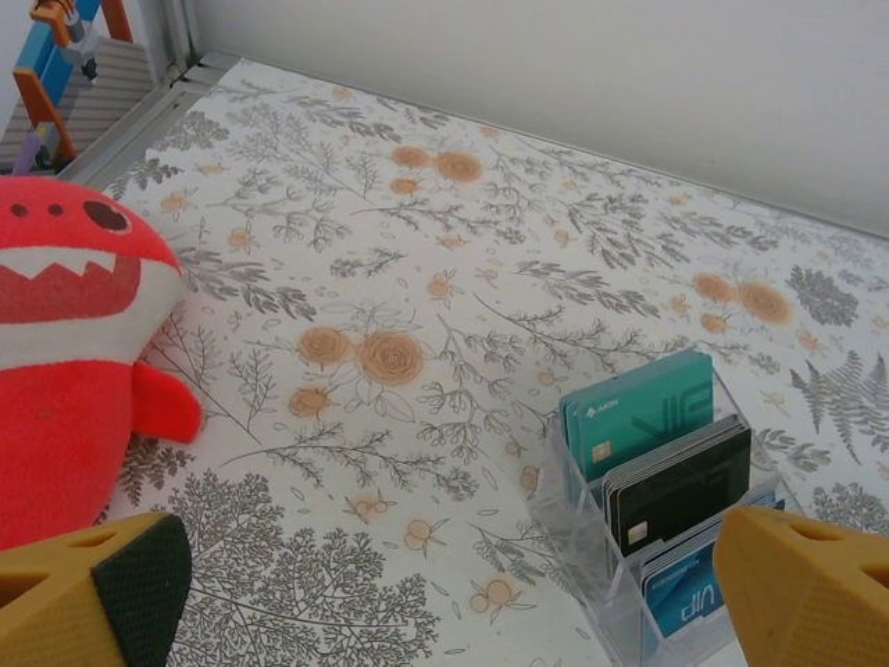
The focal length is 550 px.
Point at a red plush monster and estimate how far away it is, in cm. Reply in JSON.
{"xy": [70, 363], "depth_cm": 22.8}
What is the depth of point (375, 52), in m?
0.538
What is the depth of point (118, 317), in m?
0.250
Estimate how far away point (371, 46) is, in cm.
53.6
